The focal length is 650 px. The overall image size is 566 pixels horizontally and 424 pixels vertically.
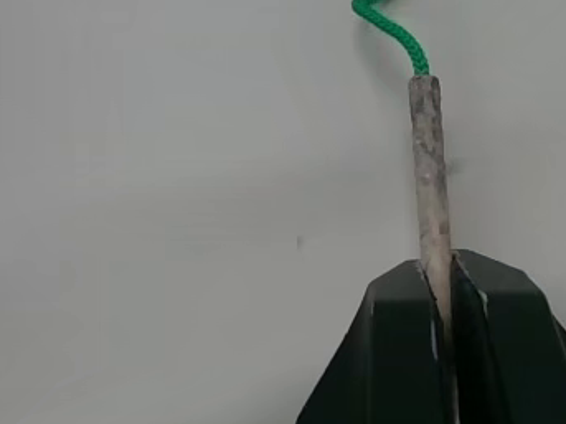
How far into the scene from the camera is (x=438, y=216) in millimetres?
96

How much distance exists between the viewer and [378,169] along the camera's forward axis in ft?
0.386

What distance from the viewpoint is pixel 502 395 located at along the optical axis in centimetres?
6.2

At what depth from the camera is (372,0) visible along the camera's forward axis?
12.9cm

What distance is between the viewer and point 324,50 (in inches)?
5.10

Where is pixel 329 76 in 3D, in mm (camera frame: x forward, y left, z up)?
(127, -9, 26)

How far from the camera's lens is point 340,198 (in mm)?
117

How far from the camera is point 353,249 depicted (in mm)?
112

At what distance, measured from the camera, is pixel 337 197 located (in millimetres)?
117

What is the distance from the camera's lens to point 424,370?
64mm
